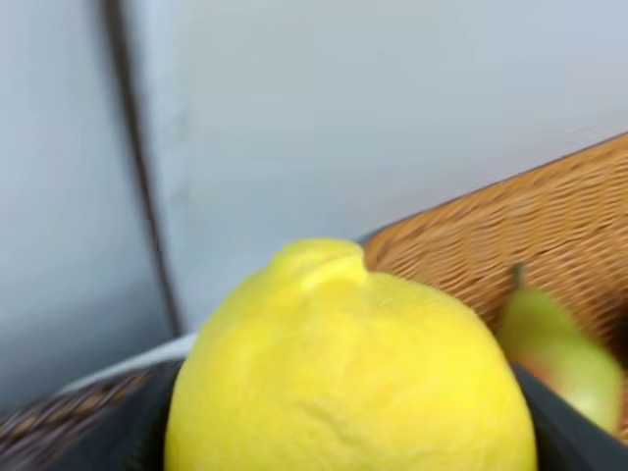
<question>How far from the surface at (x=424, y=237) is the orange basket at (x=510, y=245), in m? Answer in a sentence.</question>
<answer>The orange basket at (x=510, y=245) and the surface at (x=424, y=237) sit about 0.07 m from each other.</answer>
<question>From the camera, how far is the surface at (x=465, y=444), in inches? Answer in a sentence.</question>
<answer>The surface at (x=465, y=444) appears at a camera distance of 3 in.</answer>
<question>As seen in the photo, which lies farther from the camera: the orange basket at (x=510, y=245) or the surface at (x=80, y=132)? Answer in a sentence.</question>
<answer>Of the orange basket at (x=510, y=245) and the surface at (x=80, y=132), the one farther from the camera is the orange basket at (x=510, y=245).</answer>
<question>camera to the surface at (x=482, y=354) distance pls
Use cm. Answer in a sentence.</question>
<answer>In camera coordinates, the surface at (x=482, y=354) has a depth of 9 cm.</answer>
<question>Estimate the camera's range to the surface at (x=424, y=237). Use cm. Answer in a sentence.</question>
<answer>The surface at (x=424, y=237) has a depth from the camera of 31 cm.</answer>
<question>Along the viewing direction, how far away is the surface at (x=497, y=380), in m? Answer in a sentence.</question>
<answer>Relative to the camera, the surface at (x=497, y=380) sits at a depth of 0.09 m.</answer>
